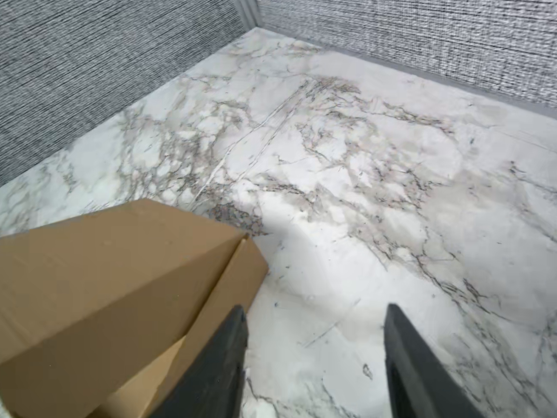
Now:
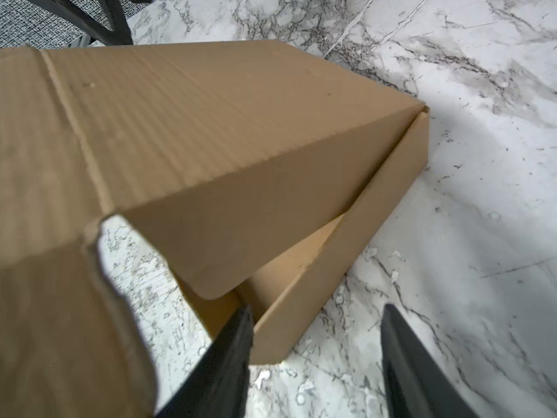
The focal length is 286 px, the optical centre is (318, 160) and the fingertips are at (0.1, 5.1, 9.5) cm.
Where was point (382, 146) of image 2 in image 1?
[212, 273]
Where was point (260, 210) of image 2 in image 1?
[98, 352]
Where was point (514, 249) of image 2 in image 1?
[322, 319]
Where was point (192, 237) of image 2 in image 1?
[36, 388]
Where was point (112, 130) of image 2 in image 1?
out of view
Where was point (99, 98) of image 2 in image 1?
out of view
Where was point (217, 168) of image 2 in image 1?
[58, 326]
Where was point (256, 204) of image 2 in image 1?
[94, 348]
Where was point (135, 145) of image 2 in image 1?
out of view
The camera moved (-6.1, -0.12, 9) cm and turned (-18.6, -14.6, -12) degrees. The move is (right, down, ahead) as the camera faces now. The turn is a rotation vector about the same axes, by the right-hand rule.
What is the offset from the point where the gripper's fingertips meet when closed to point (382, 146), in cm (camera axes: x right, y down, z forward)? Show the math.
Match in image 1: (212, 273)
Lens distortion: small
With the camera's turn undone = (212, 273) rotated by (18.6, 14.6, 12) degrees = (284, 157)
Disparity in x = 284 - 382 = -98 px
Pixels from centre = 284 - 318 = -34 px
Depth = (focal length * move right - pixels from centre * move ahead) / disparity = (286 * (-6.1) - (-34) * 9) / (-98) = (-1744.6 - (-306)) / (-98) = -1438.6 / (-98) = 14.7 cm
Right of the camera = (x - centre x) * depth / focal length = (382 - 318) * 14.7 / 286 = 3.3 cm
Down from the camera = (y - centre y) * depth / focal length = (146 - 160) * 14.7 / 286 = -0.7 cm
From the fingertips = (right, down, depth) - fingertips = (3.3, -0.7, 14.7) - (0.1, 5.1, 9.5) = (3.2, -5.8, 5.2) cm
Between the fingers? no
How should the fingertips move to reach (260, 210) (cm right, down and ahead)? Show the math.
Match in image 1: (98, 352)
Lens distortion: small
With the camera's turn undone = (98, 352) rotated by (18.6, 14.6, 12) degrees = (196, 192)
Disparity in x = 196 - 260 = -64 px
Pixels from centre = 196 - 318 = -122 px
Depth = (focal length * move right - pixels from centre * move ahead) / disparity = (286 * (-6.1) - (-122) * 9) / (-64) = (-1744.6 - (-1098)) / (-64) = -646.6 / (-64) = 10.1 cm
Right of the camera ~ -2.0 cm
Down from the camera ~ 1.6 cm
From the fingertips = (right, down, depth) - fingertips = (-2.0, 1.6, 10.1) - (0.1, 5.1, 9.5) = (-2.1, -3.5, 0.6) cm
Between the fingers? no
